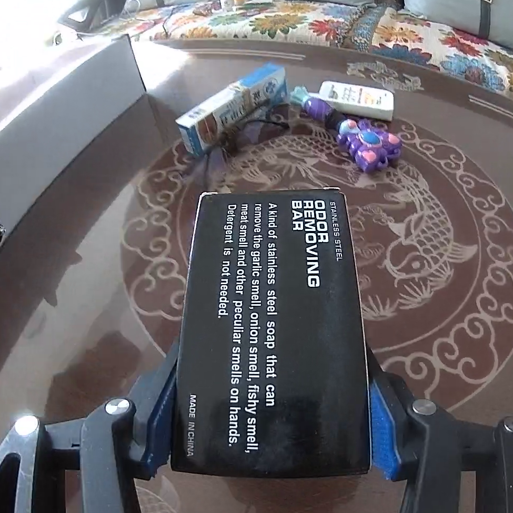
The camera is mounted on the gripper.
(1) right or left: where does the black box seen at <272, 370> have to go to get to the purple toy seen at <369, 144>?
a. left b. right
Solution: b.
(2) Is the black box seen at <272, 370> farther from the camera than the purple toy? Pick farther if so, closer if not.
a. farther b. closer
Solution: b.
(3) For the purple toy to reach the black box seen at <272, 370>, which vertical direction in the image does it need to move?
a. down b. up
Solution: a.
